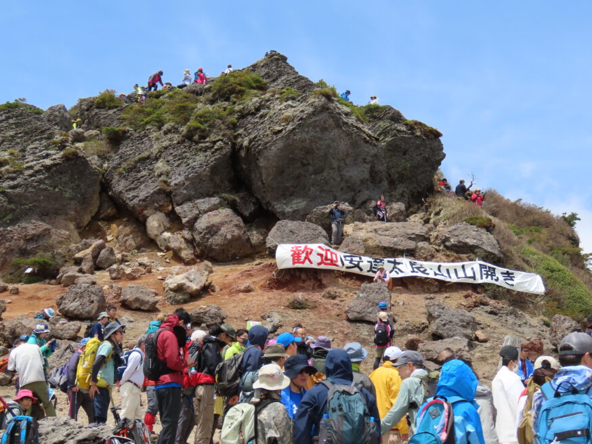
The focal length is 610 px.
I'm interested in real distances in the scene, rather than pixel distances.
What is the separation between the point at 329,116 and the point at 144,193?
759 cm

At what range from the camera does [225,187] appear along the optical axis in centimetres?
2355

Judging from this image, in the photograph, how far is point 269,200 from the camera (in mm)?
22973

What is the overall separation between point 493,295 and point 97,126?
1910cm

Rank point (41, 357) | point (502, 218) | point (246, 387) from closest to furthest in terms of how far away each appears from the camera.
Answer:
point (246, 387) < point (41, 357) < point (502, 218)

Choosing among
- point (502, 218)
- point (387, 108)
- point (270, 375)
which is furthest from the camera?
point (502, 218)

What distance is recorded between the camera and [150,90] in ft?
101

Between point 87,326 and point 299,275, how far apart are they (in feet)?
20.1

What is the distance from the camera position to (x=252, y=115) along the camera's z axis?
2431 cm

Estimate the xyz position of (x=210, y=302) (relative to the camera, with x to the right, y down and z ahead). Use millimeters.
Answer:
(-2427, 2275, 17331)

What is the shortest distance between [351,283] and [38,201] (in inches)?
482

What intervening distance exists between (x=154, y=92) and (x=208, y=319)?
1759 cm

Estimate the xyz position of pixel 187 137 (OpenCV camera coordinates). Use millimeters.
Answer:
(-4316, -3400, 24417)

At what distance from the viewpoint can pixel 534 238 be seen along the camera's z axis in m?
29.5

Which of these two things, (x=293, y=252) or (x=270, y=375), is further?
(x=293, y=252)

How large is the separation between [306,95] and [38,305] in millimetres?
12295

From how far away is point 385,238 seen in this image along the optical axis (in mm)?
19528

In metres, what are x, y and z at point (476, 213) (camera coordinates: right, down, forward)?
(6.78, -0.32, 22.74)

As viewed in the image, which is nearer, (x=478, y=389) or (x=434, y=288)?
(x=478, y=389)

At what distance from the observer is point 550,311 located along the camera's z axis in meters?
18.5

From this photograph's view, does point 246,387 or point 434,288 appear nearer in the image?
point 246,387

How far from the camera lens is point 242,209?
2345 cm

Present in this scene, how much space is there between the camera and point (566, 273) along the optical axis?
22.1m
